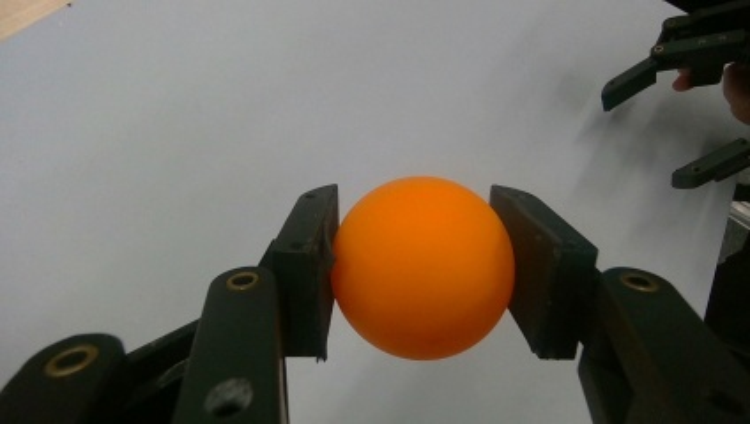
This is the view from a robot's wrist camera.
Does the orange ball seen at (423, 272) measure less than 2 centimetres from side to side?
no
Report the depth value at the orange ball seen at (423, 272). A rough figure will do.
3 inches
